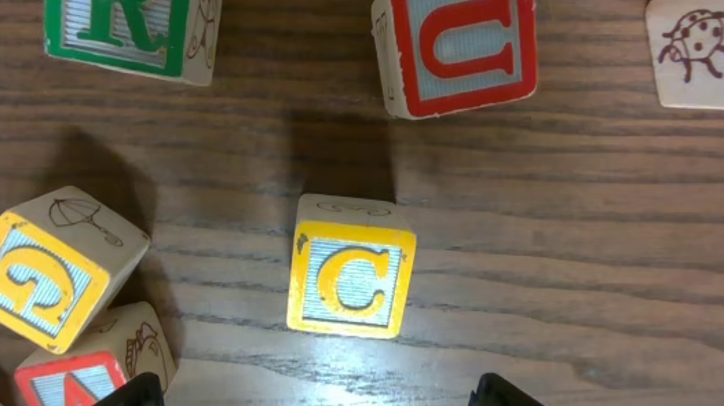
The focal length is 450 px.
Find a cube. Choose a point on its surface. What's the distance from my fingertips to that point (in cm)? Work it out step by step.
Where the fingertips would meet: at (309, 399), depth ~ 9.5 cm
Cube: at (61, 252), depth ~ 11.0 cm
Forward = object depth - fingertip depth = 11.0 - 9.5 = 1.5 cm
Right of the fingertips ~ -6.2 cm
Down from the fingertips ~ -3.1 cm
Straight-line distance = sqrt(forward**2 + right**2 + down**2) = sqrt(1.5**2 + (-6.2)**2 + (-3.1)**2) = 7.1 cm
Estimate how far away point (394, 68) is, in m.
0.101
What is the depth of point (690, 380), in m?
0.158
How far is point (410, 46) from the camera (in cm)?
9.5
